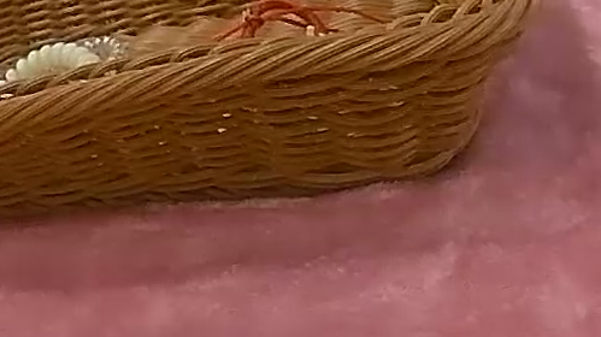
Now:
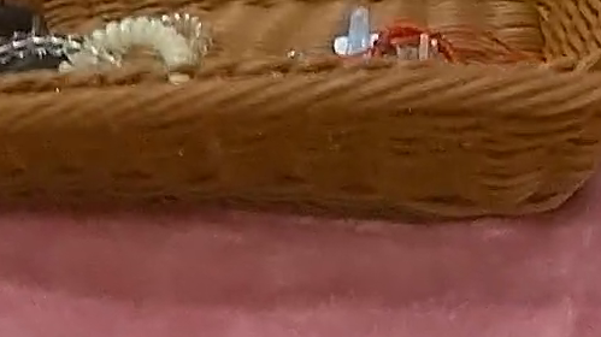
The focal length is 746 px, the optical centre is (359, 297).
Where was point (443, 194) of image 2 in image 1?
[331, 163]
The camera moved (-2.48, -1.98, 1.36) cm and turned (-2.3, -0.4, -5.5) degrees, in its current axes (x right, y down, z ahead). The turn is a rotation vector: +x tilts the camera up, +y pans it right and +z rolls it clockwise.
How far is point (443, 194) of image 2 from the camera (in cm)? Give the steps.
Match in image 1: (331, 163)
Lens distortion: small
With the camera's turn undone = (331, 163) rotated by (2.3, 0.4, 5.5) degrees = (351, 130)
Parallax in x = 351 - 443 = -92 px
Pixels from centre = 351 - 359 = -8 px
Depth = (focal length * move right - pixels from centre * move ahead) / parallax = (746 * (-2.48) - (-8) * 1.36) / (-92) = (-1850.08 - (-10.88)) / (-92) = -1839.2 / (-92) = 20.0 cm
